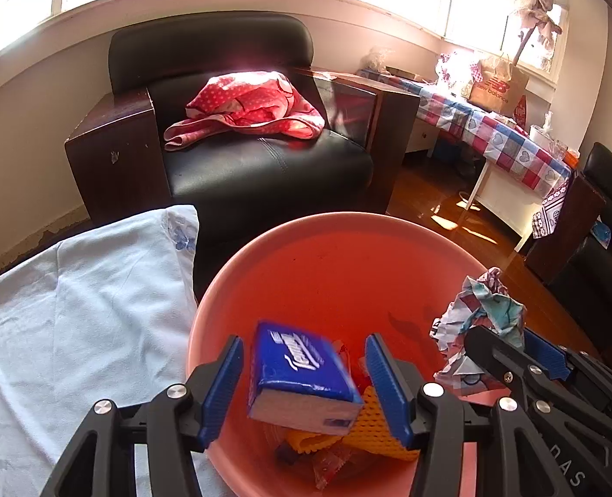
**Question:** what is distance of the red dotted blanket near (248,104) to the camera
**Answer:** Estimated at 71.0 cm.

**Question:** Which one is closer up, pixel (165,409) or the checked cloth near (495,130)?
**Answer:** Pixel (165,409) sits closer.

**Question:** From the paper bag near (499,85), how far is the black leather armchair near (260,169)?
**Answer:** ~146.5 cm

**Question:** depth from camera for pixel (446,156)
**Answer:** Roughly 167.9 cm from the viewpoint.

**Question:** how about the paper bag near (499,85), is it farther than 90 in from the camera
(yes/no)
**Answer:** no

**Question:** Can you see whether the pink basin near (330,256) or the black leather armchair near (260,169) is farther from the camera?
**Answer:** The farther one is the black leather armchair.

